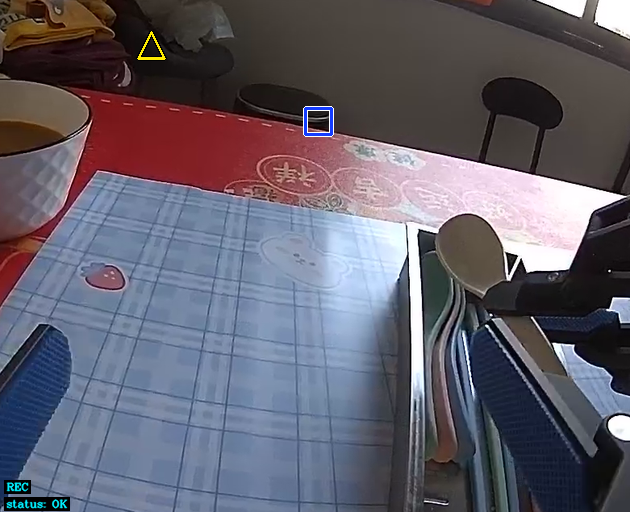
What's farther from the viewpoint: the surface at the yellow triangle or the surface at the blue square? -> The surface at the blue square, by depth.
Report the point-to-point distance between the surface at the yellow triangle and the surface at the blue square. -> About 407mm, straight-line.
